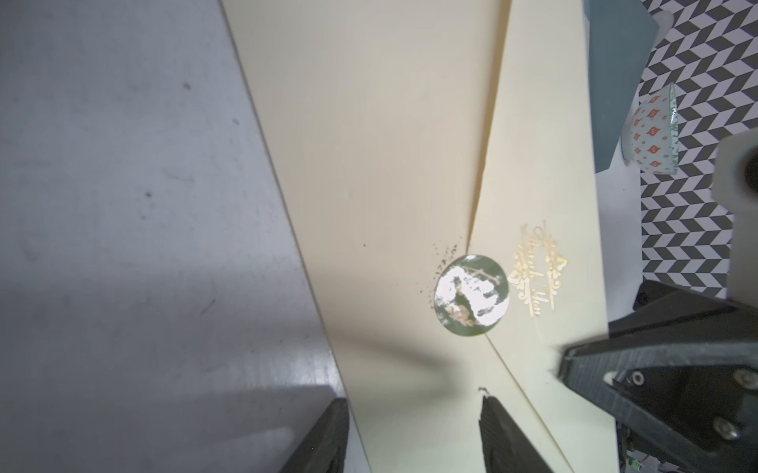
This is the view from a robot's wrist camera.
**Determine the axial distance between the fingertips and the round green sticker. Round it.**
1 inch.

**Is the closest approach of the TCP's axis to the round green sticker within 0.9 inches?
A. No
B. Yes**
A

